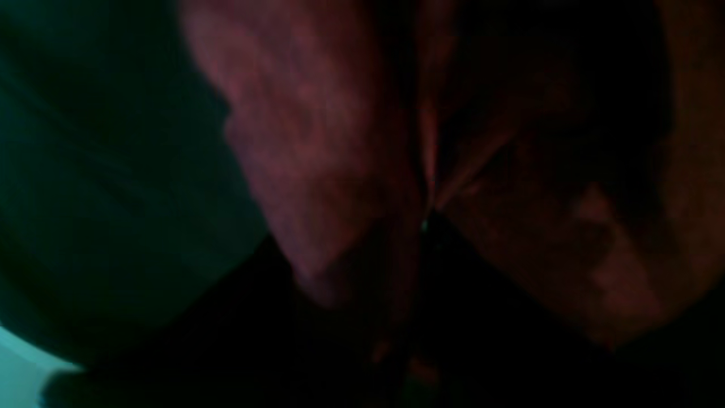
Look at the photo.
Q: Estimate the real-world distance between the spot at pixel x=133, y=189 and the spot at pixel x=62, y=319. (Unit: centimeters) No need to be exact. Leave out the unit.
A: 23
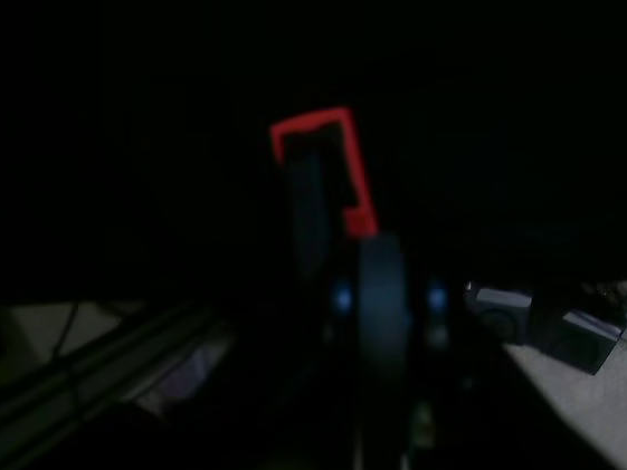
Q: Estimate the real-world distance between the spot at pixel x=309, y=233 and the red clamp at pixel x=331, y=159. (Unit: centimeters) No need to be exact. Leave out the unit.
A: 3
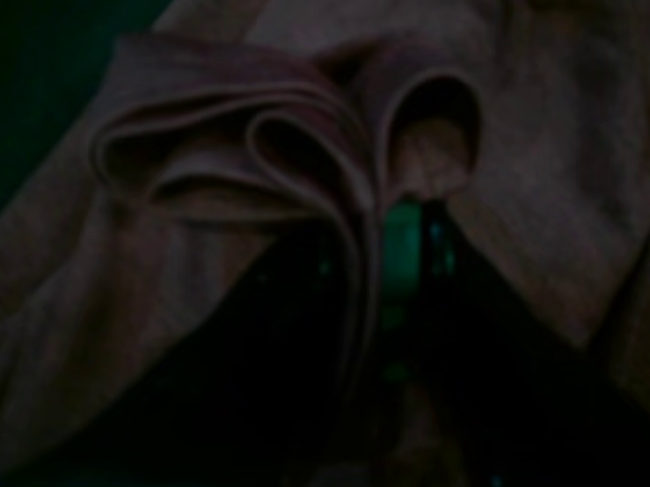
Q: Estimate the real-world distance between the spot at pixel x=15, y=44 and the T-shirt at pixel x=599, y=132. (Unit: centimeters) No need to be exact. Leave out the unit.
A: 14
